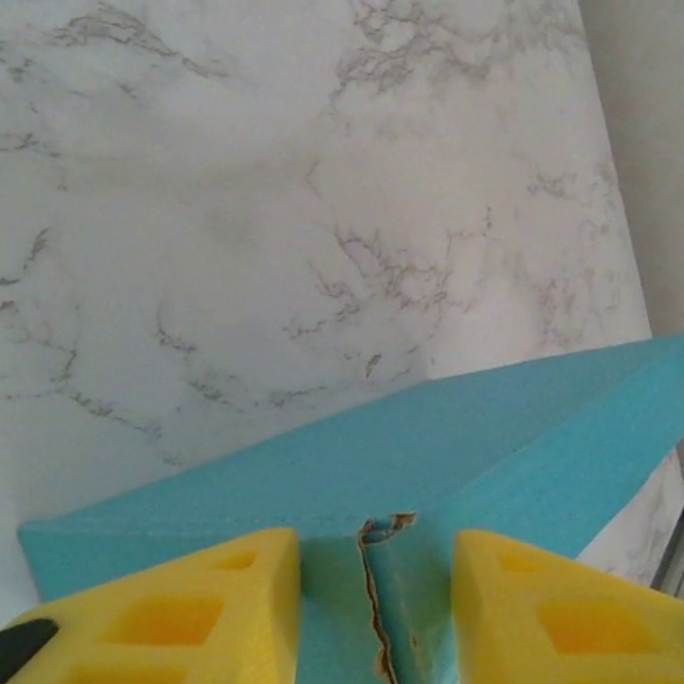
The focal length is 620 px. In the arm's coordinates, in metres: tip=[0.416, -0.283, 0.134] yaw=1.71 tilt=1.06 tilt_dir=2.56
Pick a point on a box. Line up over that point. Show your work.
Box: pixel (498, 453)
Where the gripper would land: (376, 562)
Gap right in the picture: about 0.033 m
Gap up in the picture: about 0.019 m
Picture right, in the arm's axes = (cos(yaw), sin(yaw)) = (cos(1.71), sin(1.71)) = (-0.139, 0.990)
Picture up, in the arm's axes = (-sin(yaw), cos(yaw)) = (-0.990, -0.139)
Move = gap right * picture right + gap up * picture up = 0.033 * (-0.139, 0.990) + 0.019 * (-0.990, -0.139) = (-0.023, 0.030) m
Target = tip + move = (0.416, -0.283) + (-0.023, 0.030) = (0.393, -0.253) m
Length of the move = sqrt((-0.023)^2 + 0.030^2) = 0.038 m
Already lined up (within 0.02 m)? 0.038 >= 0.02, so no
